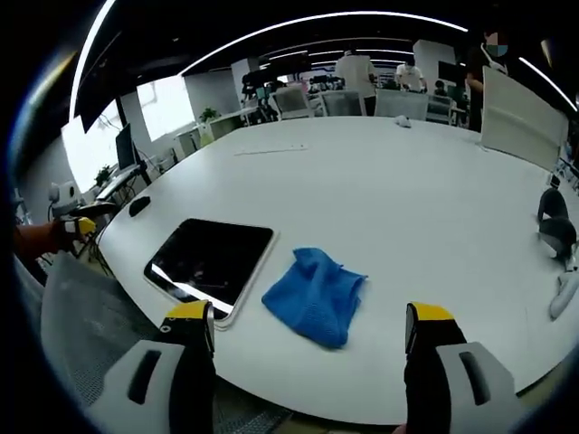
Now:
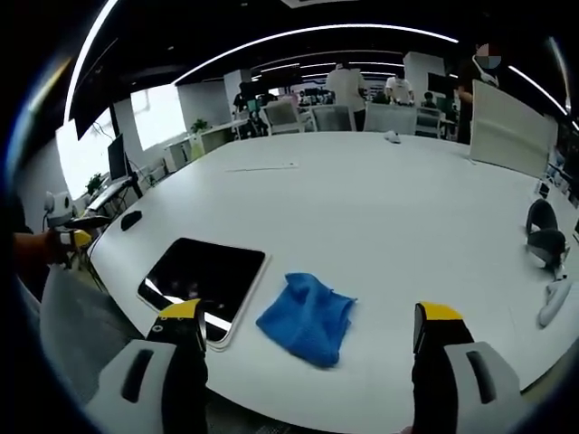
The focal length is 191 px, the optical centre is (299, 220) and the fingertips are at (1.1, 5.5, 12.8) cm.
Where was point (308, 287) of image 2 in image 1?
[317, 263]
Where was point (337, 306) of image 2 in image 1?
[347, 284]
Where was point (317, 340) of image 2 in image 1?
[325, 319]
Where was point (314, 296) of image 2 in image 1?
[322, 272]
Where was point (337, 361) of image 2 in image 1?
[346, 342]
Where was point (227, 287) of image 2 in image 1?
[233, 266]
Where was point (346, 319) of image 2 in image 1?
[355, 297]
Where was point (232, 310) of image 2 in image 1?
[237, 288]
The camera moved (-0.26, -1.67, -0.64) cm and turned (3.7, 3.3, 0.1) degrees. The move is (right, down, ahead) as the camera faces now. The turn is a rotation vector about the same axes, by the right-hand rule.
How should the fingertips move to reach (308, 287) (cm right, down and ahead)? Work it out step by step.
Match in image 1: (317, 263)
Lens distortion: too large to triangulate
Depth by eye ~ 20.4 cm
Right of the camera ~ 1.1 cm
Down from the camera ~ 7.6 cm
Offset = (right, down, depth) - fingertips = (1.1, 7.6, 20.4) - (1.1, 5.5, 12.8) = (0.0, 2.1, 7.6) cm
Between the fingers? no
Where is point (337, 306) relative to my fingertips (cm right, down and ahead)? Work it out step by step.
Match in image 1: (347, 284)
Lens distortion: too large to triangulate
Depth by eye ~ 19.1 cm
Right of the camera ~ 4.2 cm
Down from the camera ~ 9.5 cm
Offset = (right, down, depth) - fingertips = (4.2, 9.5, 19.1) - (1.1, 5.5, 12.8) = (3.1, 4.0, 6.3) cm
Between the fingers? no
